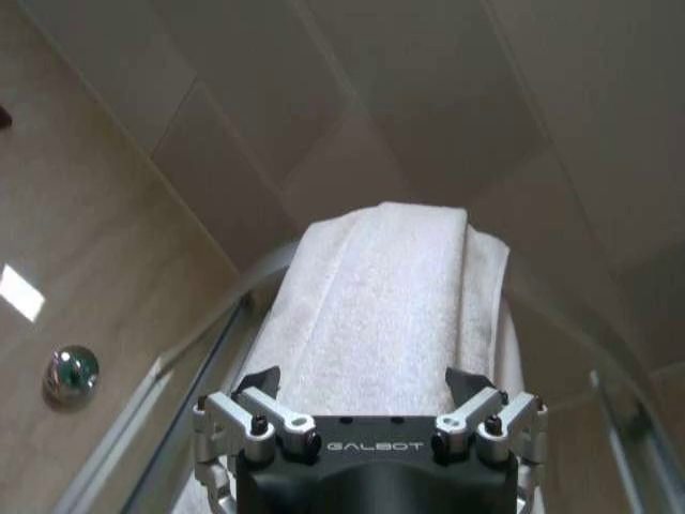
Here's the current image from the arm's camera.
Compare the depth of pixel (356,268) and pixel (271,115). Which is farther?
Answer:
pixel (271,115)
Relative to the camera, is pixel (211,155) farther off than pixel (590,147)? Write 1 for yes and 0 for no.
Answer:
1
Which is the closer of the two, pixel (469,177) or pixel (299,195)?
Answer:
pixel (469,177)
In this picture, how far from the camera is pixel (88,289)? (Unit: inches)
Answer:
32
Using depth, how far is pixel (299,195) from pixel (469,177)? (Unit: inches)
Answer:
17
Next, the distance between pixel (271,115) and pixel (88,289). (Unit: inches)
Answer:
21
